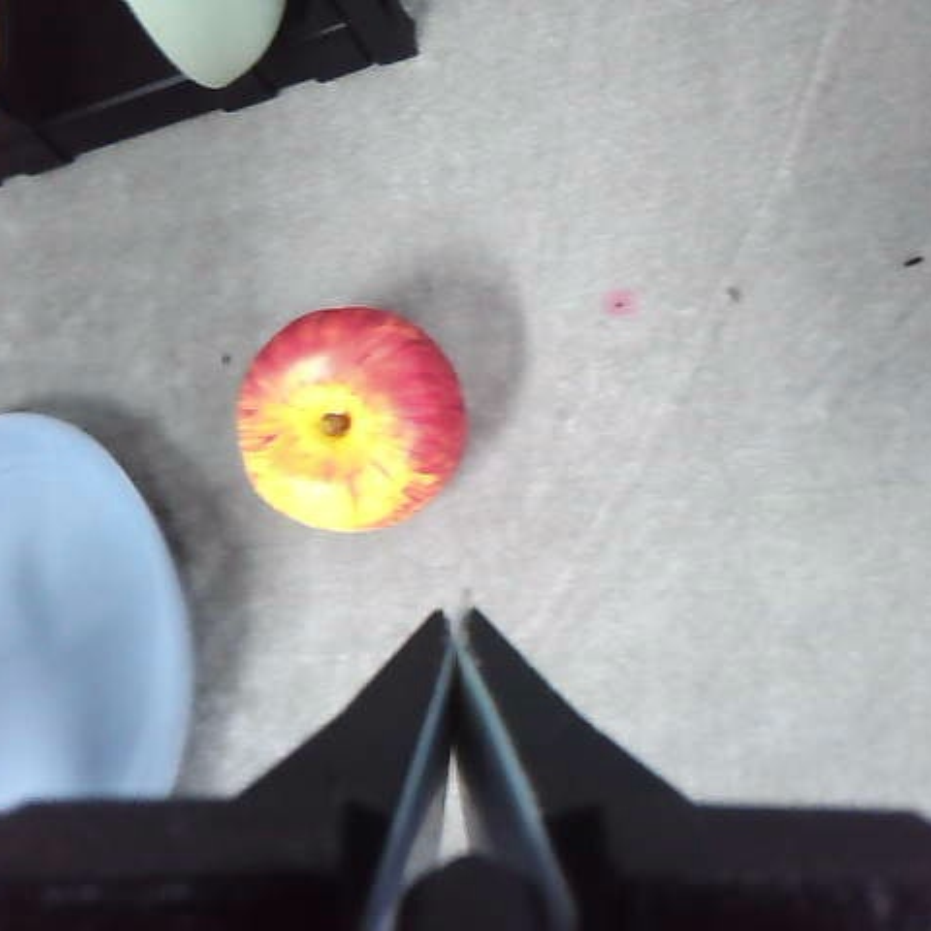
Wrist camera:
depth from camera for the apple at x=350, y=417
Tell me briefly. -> Looks like 272 mm.
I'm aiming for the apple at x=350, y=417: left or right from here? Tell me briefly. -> I'm going with left.
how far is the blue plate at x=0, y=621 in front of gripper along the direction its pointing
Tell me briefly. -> The blue plate at x=0, y=621 is 222 mm ahead.
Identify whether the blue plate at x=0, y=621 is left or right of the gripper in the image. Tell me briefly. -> That's left.
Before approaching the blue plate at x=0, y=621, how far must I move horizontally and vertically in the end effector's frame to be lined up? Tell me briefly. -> It's 202 mm left and 134 mm down.
